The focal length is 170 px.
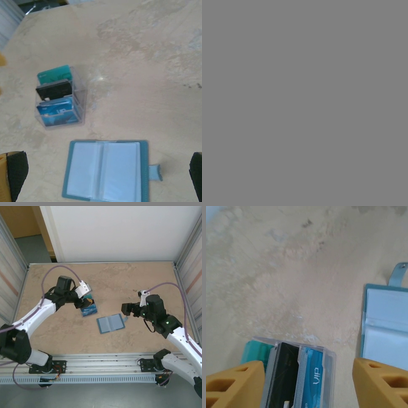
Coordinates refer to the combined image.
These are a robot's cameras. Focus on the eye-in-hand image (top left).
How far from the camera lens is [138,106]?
1.086ft

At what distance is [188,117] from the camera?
0.282 m

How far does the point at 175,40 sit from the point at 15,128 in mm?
459

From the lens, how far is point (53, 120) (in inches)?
15.02

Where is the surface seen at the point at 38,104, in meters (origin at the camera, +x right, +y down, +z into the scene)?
(-0.143, 0.008, 0.383)

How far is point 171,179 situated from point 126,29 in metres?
0.375

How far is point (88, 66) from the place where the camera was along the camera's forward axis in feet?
1.461

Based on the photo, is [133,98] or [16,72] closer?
[133,98]

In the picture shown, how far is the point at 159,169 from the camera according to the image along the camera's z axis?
26.2cm

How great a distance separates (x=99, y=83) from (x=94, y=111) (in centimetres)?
7.3

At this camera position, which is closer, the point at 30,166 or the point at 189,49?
the point at 189,49

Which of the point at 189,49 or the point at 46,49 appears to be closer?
the point at 189,49

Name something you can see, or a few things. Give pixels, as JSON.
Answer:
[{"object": "clear tray", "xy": [80, 98]}]

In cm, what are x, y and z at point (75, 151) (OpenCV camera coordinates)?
(-5.1, 10.2, 34.1)

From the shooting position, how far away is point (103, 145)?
1.053 feet

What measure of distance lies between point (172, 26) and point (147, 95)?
0.630ft

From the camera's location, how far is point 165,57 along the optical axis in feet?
1.168

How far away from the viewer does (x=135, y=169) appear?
0.277 m
